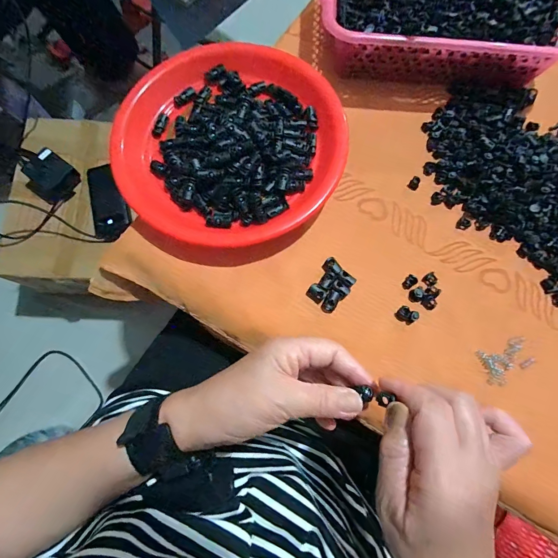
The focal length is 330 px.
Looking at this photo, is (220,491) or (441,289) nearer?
(220,491)

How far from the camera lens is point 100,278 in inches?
15.80

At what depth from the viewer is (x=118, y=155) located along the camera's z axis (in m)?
0.37

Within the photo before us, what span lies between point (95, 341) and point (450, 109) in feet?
3.10

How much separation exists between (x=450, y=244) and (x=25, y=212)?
842mm

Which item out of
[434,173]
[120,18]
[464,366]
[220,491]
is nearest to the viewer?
[220,491]

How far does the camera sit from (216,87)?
1.359 feet

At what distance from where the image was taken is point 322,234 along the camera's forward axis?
385 millimetres

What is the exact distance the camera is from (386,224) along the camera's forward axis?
39.2 cm

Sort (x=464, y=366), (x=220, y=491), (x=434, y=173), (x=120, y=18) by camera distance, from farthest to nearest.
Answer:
(x=120, y=18) > (x=434, y=173) > (x=464, y=366) > (x=220, y=491)

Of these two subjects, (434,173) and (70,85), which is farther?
(70,85)

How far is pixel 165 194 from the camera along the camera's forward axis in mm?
377

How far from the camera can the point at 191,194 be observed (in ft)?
1.18

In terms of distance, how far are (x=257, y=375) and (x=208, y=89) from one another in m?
0.35

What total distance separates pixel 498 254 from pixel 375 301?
0.16 metres

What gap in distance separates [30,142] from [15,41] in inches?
8.76

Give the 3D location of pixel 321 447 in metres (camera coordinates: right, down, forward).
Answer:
(0.046, 0.183, 0.363)

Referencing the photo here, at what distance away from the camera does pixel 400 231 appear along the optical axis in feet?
1.28

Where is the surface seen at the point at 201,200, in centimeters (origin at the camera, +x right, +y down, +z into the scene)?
(-8.3, -8.4, 35.8)

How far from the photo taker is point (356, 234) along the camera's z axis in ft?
1.27

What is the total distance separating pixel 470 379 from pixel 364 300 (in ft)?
0.44

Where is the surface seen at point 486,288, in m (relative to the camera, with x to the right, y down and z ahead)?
(0.231, 0.011, 0.374)
